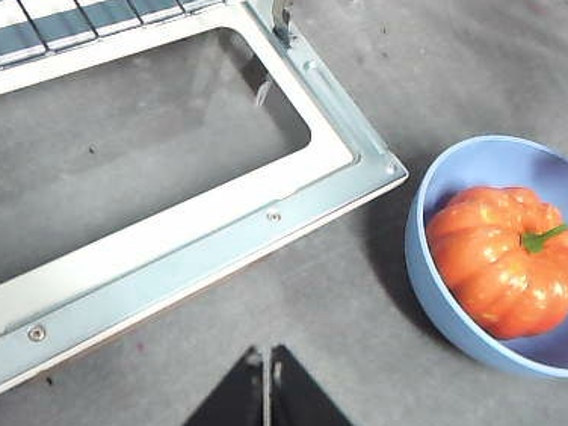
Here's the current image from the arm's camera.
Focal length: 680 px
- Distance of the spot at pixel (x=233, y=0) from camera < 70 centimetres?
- Yes.
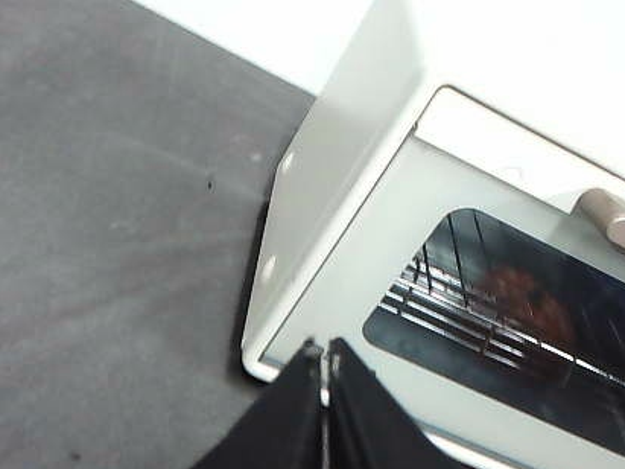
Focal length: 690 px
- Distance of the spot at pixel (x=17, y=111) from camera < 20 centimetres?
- No.
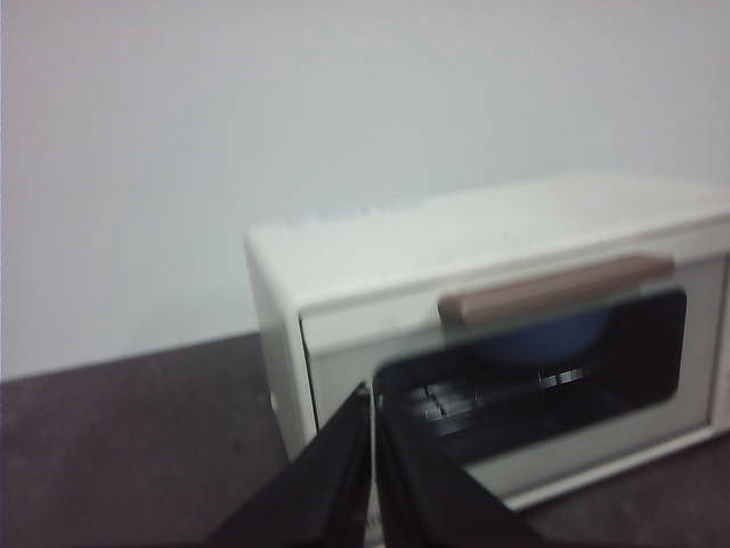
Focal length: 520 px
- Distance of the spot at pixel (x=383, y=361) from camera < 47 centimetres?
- Yes.
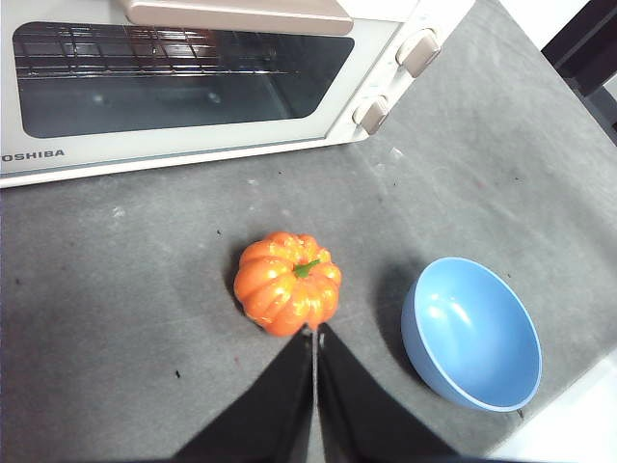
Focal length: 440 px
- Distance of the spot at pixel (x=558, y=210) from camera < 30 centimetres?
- No.
